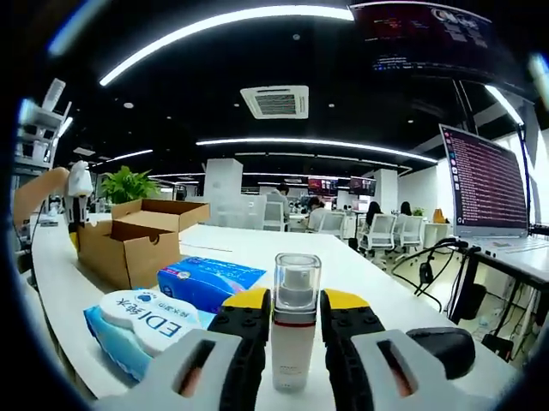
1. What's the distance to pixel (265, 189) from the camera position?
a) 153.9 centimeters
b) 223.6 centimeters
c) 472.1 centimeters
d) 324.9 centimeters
c
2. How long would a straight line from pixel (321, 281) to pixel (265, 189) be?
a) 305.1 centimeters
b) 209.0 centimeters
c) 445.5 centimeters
c
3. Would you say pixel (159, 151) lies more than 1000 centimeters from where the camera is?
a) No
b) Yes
a
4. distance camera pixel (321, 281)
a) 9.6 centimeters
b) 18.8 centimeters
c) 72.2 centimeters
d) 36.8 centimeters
d
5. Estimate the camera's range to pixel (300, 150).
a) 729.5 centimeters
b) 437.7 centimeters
b
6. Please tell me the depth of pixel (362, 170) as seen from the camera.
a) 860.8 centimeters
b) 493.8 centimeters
b
